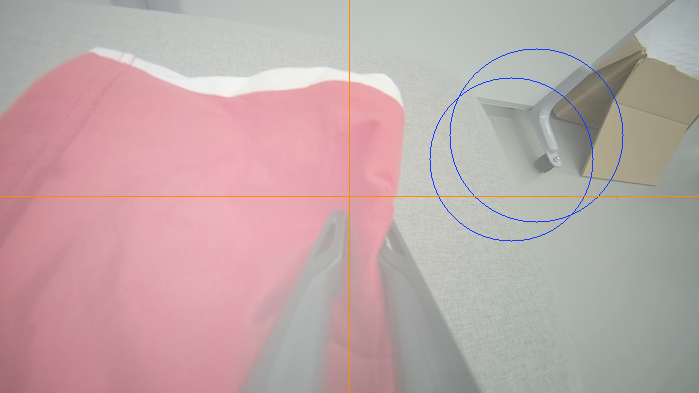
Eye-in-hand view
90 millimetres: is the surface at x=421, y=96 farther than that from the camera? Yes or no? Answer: Yes.
